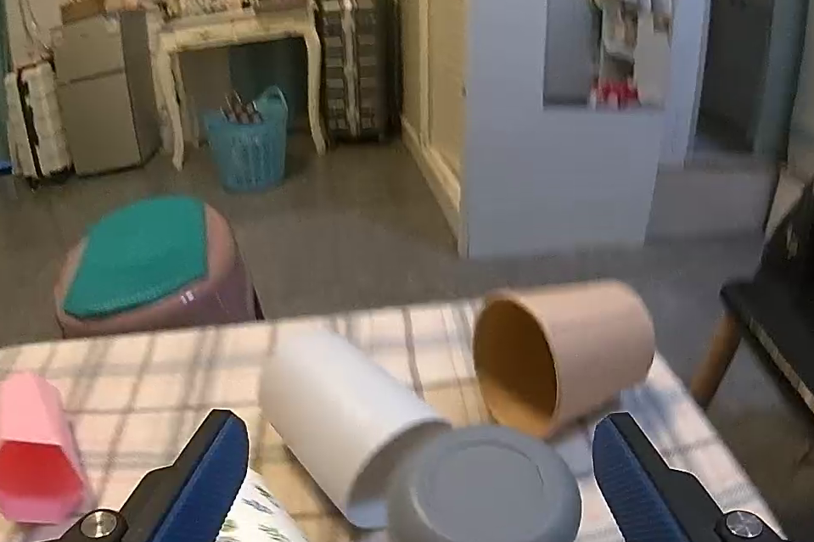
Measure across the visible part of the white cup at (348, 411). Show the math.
Physical size ~ 6.5 cm
Edge pixels: (305, 468), (382, 369)
Size in pixels = sqrt((382 - 305)**2 + (468 - 369)**2) = 125 px
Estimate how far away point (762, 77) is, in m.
1.40
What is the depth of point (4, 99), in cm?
225.9
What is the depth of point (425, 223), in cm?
175.0
